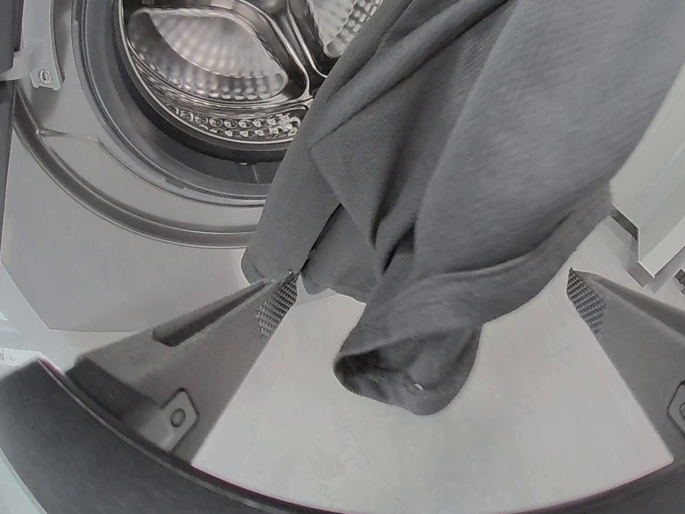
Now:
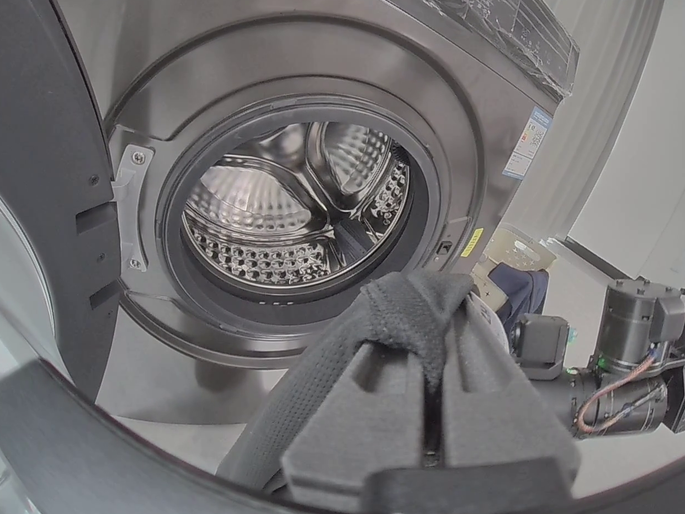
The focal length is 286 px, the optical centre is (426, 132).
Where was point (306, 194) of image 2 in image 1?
[283, 50]
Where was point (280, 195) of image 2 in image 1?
[254, 58]
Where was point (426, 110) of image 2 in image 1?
out of view
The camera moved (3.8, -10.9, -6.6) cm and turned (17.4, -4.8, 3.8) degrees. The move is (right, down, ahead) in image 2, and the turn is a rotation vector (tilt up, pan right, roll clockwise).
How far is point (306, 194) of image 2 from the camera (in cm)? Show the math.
In image 1: (283, 50)
Lens distortion: too large to triangulate
Depth ≈ 56.6 cm
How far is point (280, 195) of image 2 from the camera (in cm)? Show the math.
In image 1: (254, 58)
Lens distortion: too large to triangulate
Depth ≈ 53.7 cm
